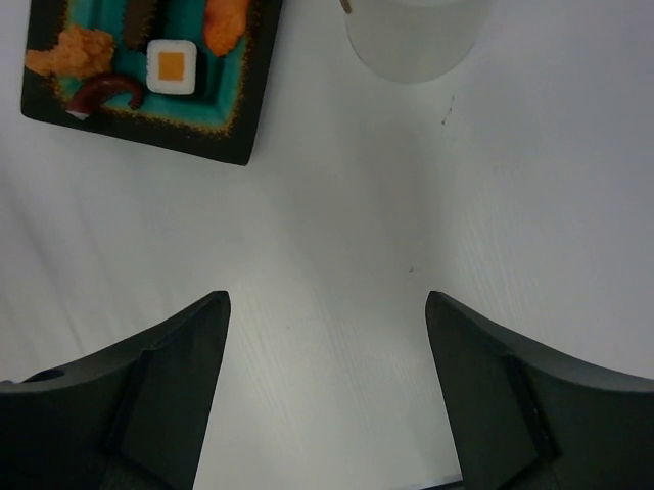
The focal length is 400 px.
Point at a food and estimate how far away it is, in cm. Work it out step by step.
Location: (83, 53)
Opposite edges: (68, 75), (72, 26)
Span in pixels = sqrt((72 - 68)^2 + (75 - 26)^2) = 49 px
Physical span ≈ 3.6 cm
Distance from the camera = focal length * physical span / span in pixels = 400 * 3.6 / 49 = 29.4 cm
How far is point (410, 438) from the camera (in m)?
0.350
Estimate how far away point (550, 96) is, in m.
0.305
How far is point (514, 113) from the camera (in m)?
0.310
